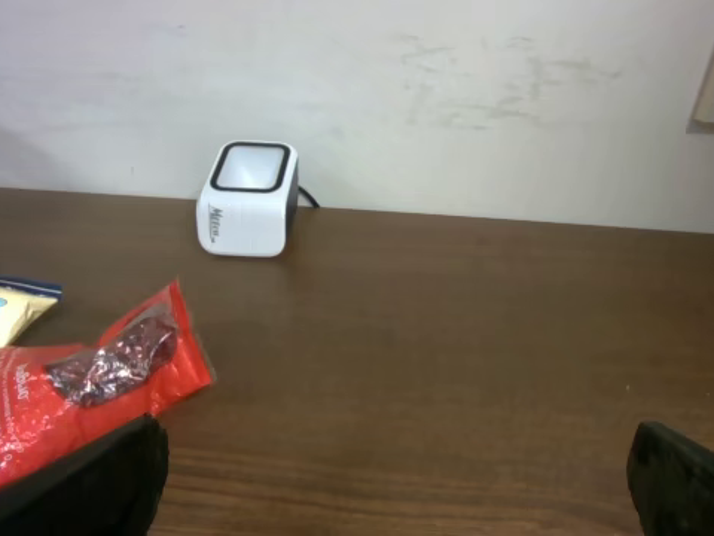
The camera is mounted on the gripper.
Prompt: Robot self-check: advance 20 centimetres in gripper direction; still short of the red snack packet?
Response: No

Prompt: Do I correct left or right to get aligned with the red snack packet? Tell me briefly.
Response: I'm going with left.

